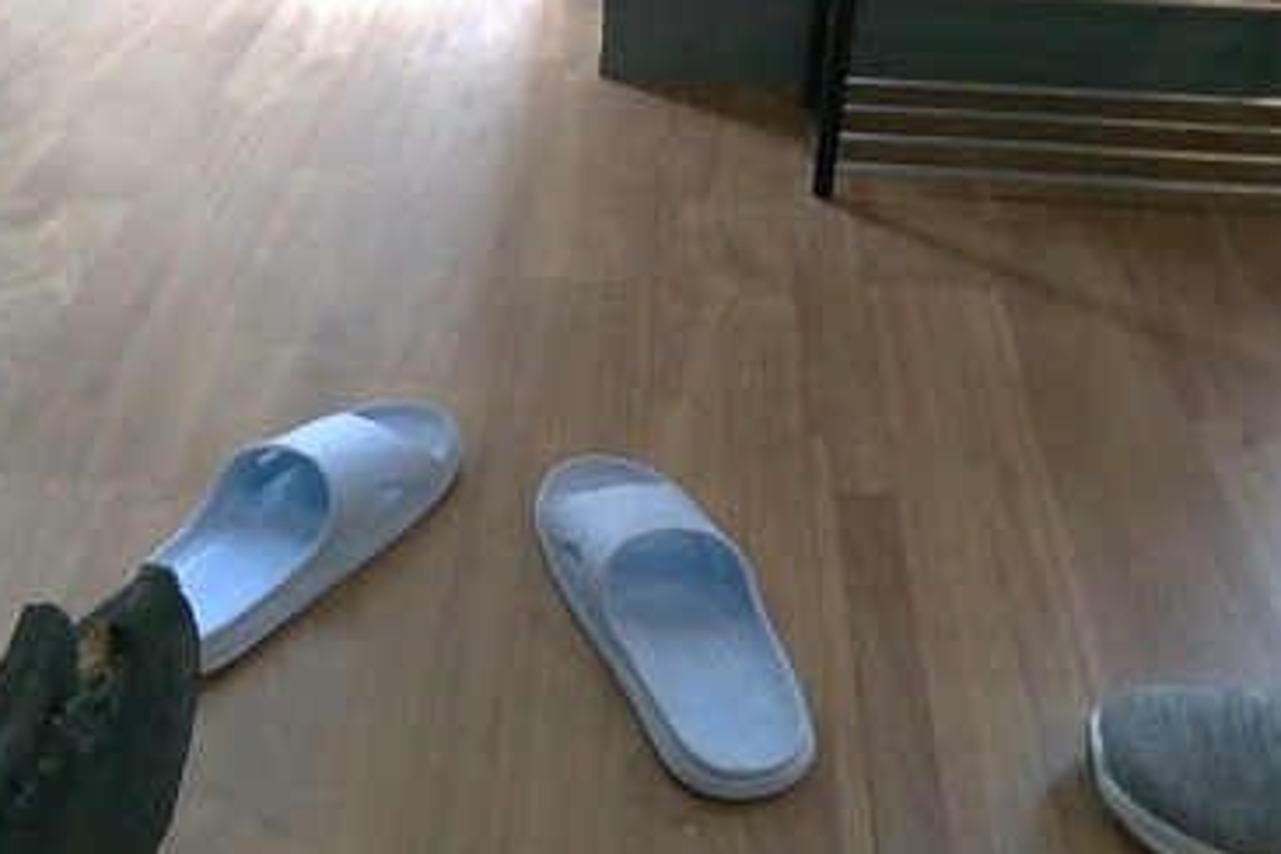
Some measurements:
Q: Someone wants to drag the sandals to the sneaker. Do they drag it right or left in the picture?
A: right
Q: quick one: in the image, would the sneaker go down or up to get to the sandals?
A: up
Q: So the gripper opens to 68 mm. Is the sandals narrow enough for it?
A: no
